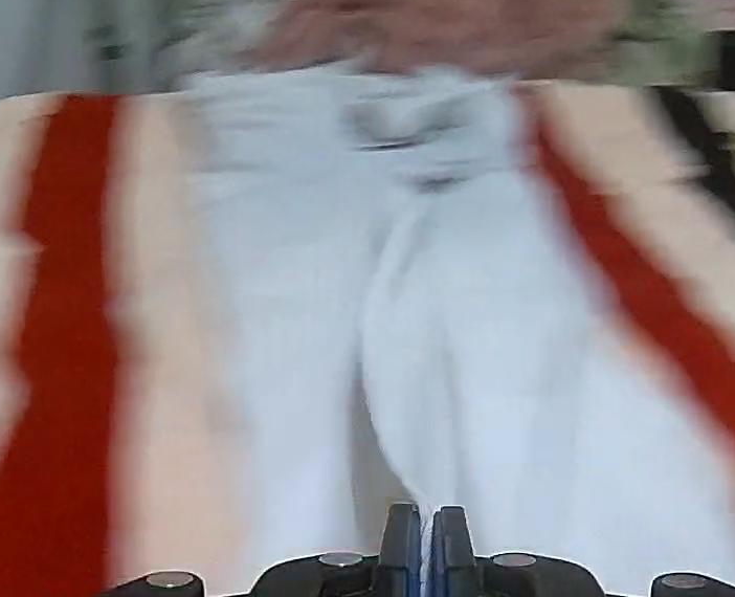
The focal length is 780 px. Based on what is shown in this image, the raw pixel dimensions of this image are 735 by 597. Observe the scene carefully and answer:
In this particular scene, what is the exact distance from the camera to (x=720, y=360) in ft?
1.449

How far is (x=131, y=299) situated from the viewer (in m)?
0.453

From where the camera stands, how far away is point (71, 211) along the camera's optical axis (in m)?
0.535

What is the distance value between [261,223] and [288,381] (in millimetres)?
168

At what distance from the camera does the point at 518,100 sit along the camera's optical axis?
725mm

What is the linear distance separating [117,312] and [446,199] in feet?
0.813

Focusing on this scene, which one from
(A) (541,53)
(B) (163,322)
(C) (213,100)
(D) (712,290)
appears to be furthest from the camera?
(A) (541,53)

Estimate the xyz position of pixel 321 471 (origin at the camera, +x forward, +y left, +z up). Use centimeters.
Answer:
(33.5, 2.0, -7.5)

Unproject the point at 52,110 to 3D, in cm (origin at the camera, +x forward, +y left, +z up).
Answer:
(66.9, 29.2, 17.5)

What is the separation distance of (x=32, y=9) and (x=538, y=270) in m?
1.518

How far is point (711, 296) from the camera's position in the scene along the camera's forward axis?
51.1cm

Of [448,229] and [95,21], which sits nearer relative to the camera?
[448,229]

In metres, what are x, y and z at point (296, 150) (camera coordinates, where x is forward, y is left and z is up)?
(0.610, 0.056, 0.117)

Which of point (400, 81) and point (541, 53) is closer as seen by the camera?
point (400, 81)

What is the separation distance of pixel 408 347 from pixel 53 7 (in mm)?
1405

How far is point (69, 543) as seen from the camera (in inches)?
11.69

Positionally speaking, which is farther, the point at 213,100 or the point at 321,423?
the point at 213,100

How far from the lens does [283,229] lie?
520 millimetres

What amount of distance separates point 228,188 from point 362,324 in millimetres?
195

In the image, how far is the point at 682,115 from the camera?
77.1cm

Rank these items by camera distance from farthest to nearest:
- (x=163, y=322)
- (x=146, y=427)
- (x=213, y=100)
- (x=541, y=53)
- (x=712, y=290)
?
(x=541, y=53) → (x=213, y=100) → (x=712, y=290) → (x=163, y=322) → (x=146, y=427)

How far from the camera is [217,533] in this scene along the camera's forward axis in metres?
0.304

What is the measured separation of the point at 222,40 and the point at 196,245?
922 mm
